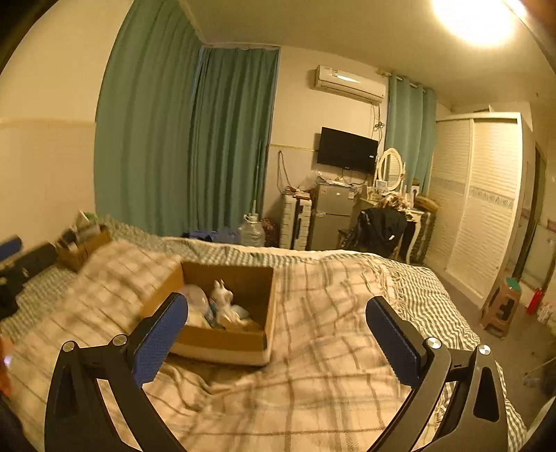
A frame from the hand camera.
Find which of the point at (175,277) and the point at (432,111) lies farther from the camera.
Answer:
the point at (432,111)
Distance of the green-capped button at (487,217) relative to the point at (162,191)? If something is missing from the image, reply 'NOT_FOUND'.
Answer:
NOT_FOUND
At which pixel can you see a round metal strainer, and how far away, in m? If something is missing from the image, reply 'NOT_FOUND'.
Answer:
NOT_FOUND
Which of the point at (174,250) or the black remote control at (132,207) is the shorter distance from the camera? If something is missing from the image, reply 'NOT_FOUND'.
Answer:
NOT_FOUND
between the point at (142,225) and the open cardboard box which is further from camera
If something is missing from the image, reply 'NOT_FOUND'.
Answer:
the point at (142,225)
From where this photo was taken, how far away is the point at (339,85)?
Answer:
1.95 m
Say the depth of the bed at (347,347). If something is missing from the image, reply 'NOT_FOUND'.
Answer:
0.29 m
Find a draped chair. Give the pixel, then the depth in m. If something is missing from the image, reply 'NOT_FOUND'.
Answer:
(378,232), 1.42 m
